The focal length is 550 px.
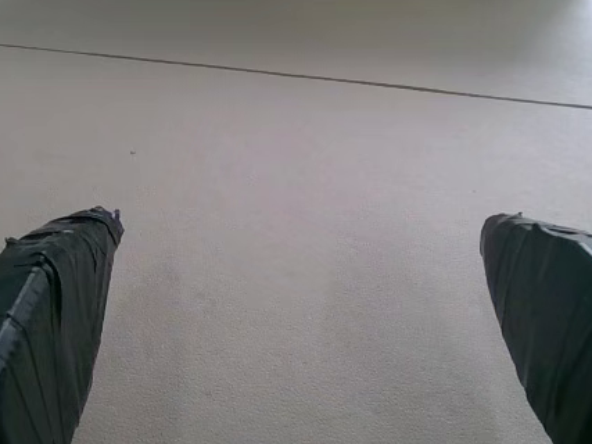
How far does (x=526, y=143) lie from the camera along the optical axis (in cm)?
18.8

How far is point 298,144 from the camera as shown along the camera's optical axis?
175mm

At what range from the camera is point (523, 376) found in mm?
90

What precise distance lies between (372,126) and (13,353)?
0.484 ft

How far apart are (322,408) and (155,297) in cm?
4.3

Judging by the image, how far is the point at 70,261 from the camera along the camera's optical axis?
3.01 inches

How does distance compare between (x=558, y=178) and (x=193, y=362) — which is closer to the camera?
(x=193, y=362)

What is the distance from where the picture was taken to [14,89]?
176 millimetres

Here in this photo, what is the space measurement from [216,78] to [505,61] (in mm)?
121

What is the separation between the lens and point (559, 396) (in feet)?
0.264

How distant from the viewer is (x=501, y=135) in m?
0.190

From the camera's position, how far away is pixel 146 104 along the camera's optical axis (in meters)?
0.180

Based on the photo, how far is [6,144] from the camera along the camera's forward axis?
0.157 m

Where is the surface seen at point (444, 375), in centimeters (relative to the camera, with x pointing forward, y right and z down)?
(12.0, 3.1, 3.2)

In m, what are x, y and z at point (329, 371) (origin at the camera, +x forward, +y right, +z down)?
(0.116, 0.007, 0.031)

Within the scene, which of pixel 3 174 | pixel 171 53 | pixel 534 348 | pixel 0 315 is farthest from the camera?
pixel 171 53

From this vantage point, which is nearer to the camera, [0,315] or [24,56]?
[0,315]

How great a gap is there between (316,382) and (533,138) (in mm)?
124

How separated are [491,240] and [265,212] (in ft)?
0.212

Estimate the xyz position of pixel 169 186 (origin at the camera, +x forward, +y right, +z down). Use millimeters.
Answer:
(153, -36, -10)

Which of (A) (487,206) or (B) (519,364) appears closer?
(B) (519,364)

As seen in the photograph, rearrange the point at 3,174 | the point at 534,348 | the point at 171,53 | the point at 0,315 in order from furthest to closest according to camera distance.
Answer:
the point at 171,53
the point at 3,174
the point at 534,348
the point at 0,315
